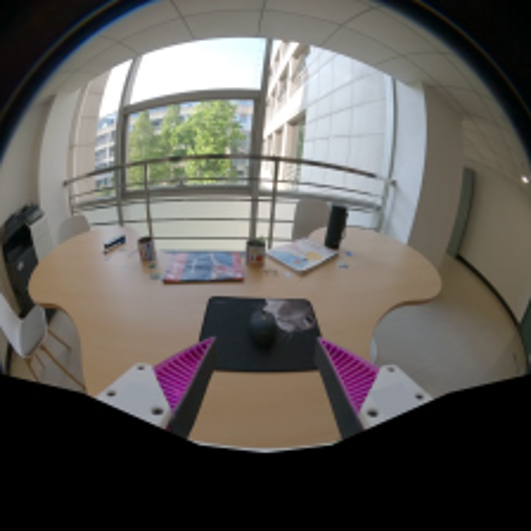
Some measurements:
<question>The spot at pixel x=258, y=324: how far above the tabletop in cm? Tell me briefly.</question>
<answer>The spot at pixel x=258, y=324 is 3.5 cm above the tabletop.</answer>
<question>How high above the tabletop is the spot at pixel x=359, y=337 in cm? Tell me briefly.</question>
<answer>Relative to the tabletop, the height of the spot at pixel x=359, y=337 is 0.0 cm.</answer>
